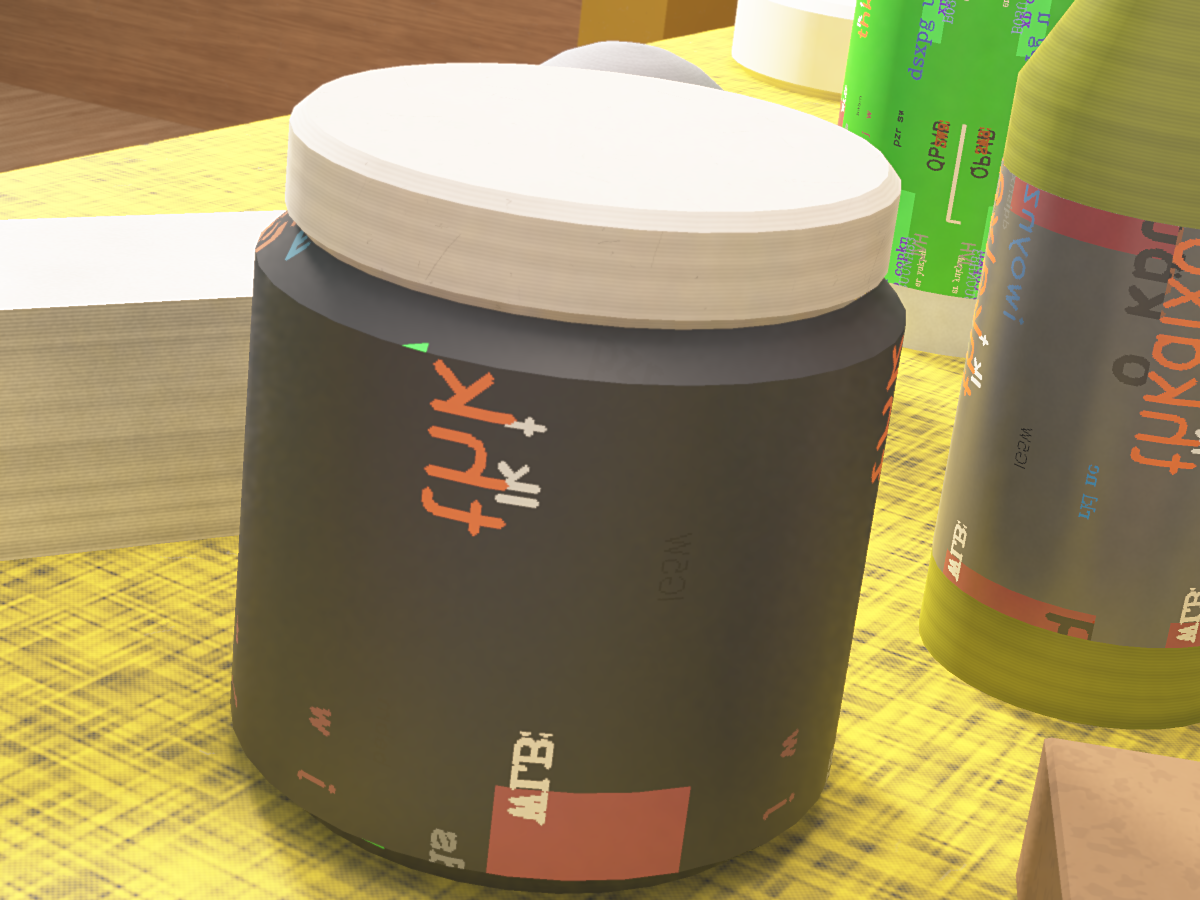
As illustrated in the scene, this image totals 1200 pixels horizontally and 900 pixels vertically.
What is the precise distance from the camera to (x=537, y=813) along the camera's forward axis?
280mm

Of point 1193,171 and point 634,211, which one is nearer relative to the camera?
point 634,211

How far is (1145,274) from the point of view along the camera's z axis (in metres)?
0.329

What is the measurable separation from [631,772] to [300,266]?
7.8cm

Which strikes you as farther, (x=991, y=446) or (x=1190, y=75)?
(x=991, y=446)

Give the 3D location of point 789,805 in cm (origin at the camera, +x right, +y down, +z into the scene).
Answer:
(2.6, 4.9, 30.1)

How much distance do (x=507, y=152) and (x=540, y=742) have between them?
7.5 cm

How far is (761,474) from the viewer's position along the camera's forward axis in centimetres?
27.1

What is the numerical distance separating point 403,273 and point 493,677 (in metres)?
0.052

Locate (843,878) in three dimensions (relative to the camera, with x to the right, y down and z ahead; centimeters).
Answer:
(3.4, 6.0, 30.4)

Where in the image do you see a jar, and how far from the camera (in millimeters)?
(560,468), 263 millimeters

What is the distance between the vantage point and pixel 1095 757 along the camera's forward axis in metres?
0.295

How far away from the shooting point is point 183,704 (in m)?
0.329

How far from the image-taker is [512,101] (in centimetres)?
30.3

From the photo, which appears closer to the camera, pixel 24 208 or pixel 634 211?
pixel 634 211

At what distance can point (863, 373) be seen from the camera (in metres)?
0.278

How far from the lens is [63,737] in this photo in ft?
1.036

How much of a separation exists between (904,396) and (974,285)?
0.138ft
